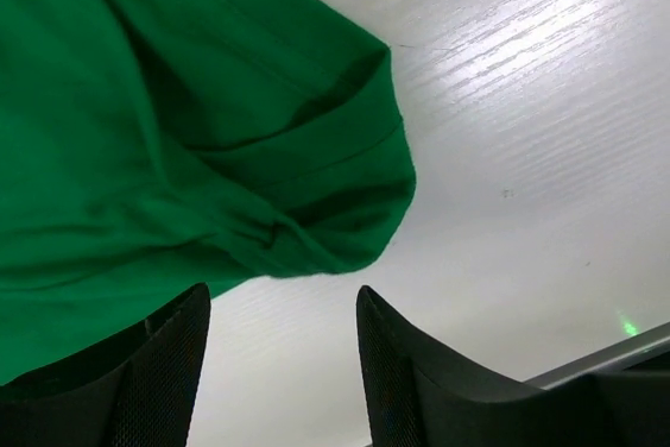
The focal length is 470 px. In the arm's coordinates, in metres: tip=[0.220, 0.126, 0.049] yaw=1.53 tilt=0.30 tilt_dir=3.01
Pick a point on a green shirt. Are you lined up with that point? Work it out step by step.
Green shirt: pixel (52, 132)
Going straight down, the gripper lands at: (283, 241)
Error right in the image ≈ -0.074 m
Error up in the image ≈ 0.044 m
Image right, in the arm's axes = (cos(yaw), sin(yaw)) = (cos(1.53), sin(1.53)) = (0.041, 0.999)
Image up, in the arm's axes = (-sin(yaw), cos(yaw)) = (-0.999, 0.041)
Move = error right × image right + error up × image up = -0.074 × (0.041, 0.999) + 0.044 × (-0.999, 0.041) = (-0.047, -0.072) m
New position = tip + move = (0.220, 0.126) + (-0.047, -0.072) = (0.173, 0.054) m
Length of the move = √((-0.047)² + (-0.072)²) = 0.086 m
Lined up (within 0.02 m)? 0.086 ≥ 0.02, so no
